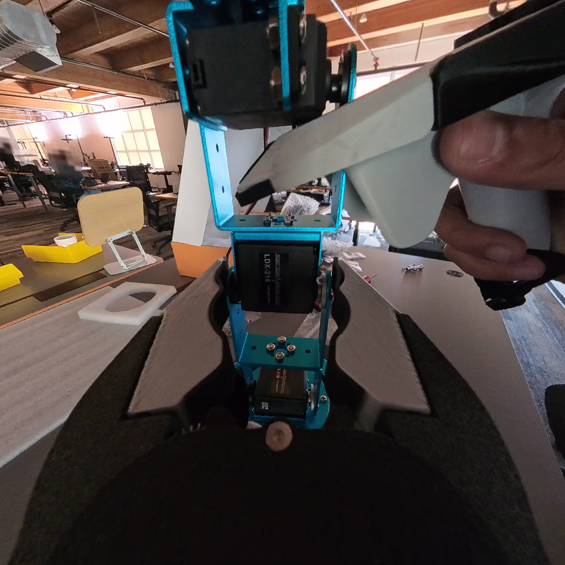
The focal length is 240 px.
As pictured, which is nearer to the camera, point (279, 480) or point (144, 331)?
point (279, 480)

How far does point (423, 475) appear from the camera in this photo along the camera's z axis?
46 mm

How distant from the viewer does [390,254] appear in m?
0.685

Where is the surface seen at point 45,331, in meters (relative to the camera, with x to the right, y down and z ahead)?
(-0.394, 0.082, 0.394)

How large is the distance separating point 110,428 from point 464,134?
128 mm

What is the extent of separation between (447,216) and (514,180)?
0.052 metres

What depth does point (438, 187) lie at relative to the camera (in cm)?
8.9

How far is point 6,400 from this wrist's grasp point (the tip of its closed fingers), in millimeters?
389

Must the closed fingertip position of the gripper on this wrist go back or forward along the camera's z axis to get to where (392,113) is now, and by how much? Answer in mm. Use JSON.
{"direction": "back", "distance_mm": 86}

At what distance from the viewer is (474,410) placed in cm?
6.0

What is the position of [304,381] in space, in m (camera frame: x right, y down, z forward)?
(0.017, 0.078, 0.186)

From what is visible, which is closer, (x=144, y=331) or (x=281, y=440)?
(x=281, y=440)

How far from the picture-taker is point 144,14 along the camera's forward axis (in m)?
3.698

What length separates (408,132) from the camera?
0.227ft

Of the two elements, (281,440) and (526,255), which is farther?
(526,255)

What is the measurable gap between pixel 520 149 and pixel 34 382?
491 millimetres

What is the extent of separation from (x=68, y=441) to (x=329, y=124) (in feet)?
0.355

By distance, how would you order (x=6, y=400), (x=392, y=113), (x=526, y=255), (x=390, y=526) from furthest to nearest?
(x=6, y=400), (x=526, y=255), (x=392, y=113), (x=390, y=526)

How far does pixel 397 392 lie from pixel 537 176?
8.5 centimetres

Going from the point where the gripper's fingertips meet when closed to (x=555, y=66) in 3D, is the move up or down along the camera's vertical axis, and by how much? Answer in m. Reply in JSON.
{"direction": "up", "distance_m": 0.039}

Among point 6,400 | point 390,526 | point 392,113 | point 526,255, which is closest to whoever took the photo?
point 390,526

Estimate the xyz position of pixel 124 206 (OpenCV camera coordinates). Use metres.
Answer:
(-0.776, -0.375, 1.163)

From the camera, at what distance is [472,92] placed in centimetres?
6.3

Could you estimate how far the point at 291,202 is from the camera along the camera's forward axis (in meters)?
0.694

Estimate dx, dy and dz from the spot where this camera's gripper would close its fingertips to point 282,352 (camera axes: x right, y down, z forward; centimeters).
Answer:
(0.0, 6.0, 0.4)

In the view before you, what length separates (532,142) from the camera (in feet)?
0.240

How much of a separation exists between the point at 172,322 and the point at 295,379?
0.130 meters
